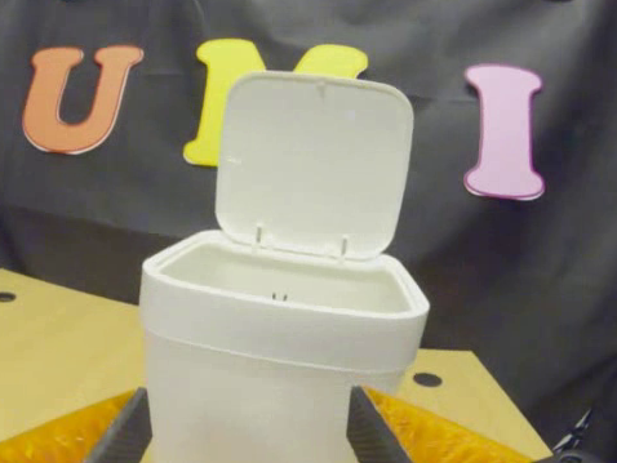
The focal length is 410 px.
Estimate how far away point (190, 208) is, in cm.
84.9
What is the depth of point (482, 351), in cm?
75.5
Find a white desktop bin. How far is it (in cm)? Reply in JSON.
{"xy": [283, 310], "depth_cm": 24.3}
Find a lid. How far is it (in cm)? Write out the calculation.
Position in the image: (318, 129)
Edge pixels: (220, 152), (405, 176)
Apparent size = √((405 − 220)² + (176 − 152)²) = 187 px
True size ≈ 19.3 cm
Distance from the camera = focal length × true size ÷ apparent size = 410 × 19.3 ÷ 187 = 42.3 cm
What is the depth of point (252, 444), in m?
0.269
